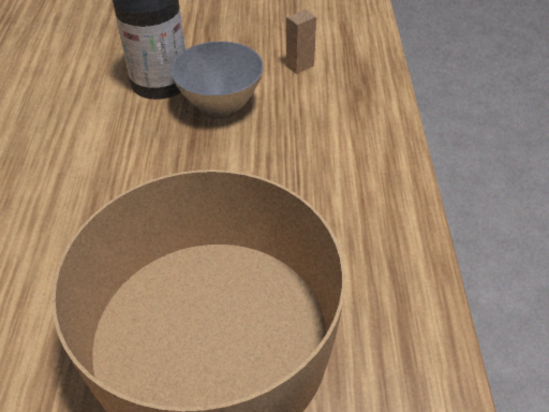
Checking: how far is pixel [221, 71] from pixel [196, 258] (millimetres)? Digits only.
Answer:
226
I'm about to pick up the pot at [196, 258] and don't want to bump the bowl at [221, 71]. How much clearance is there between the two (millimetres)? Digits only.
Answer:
131
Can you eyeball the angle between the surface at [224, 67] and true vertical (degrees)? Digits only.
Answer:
29
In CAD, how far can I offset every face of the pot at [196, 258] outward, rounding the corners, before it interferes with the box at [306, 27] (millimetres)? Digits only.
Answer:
235
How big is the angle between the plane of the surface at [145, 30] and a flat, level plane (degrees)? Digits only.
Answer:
90
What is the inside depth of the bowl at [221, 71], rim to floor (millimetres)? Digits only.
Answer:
45
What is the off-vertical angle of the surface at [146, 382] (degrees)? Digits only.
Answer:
90
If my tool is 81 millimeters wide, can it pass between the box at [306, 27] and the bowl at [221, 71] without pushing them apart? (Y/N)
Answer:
N
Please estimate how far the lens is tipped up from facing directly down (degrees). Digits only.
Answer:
42
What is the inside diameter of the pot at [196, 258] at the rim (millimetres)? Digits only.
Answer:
175
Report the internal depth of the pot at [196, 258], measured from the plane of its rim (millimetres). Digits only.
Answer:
78
